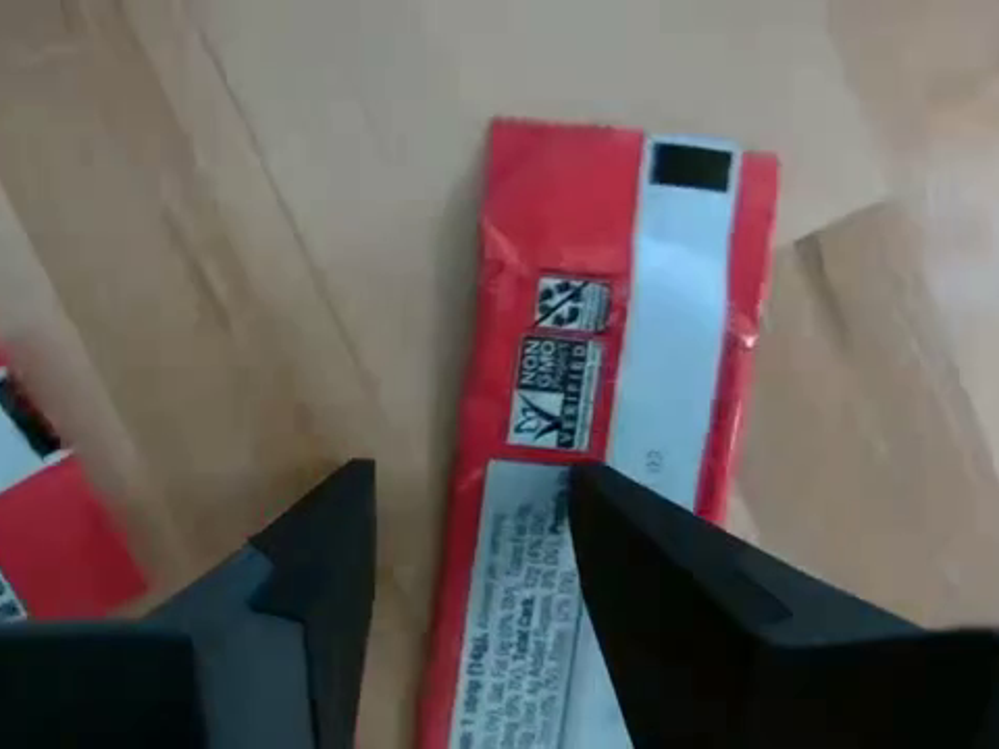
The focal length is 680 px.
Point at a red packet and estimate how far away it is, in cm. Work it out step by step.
Pixel: (627, 215)
Endpoints: (458, 430), (731, 463)
Span in the image = √((731 - 458)² + (463 - 430)²) = 275 px
Actual span ≈ 4.7 cm
Depth = focal length · actual span / span in the image = 680 · 4.7 / 275 = 11.6 cm
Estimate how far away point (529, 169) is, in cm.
10.9
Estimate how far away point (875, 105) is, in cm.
11.4
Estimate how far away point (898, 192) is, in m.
0.115
